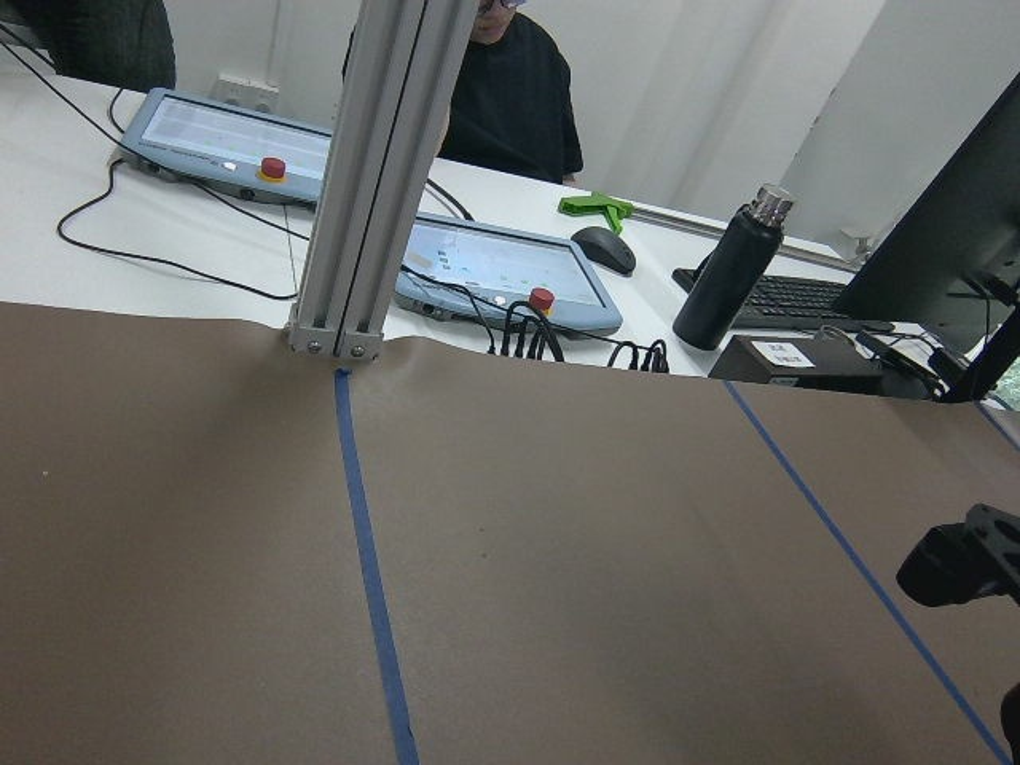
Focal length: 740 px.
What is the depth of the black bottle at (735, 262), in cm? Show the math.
True size ≈ 23.1 cm
Opposite edges: (686, 342), (781, 189)
Size in pixels = sqrt((781 - 686)^2 + (342 - 189)^2) = 180 px
Depth = focal length * true size / size in pixels = 740 * 23.1 / 180 = 95.0 cm
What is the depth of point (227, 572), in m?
0.394
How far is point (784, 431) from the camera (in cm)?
71.7
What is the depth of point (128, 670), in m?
0.339
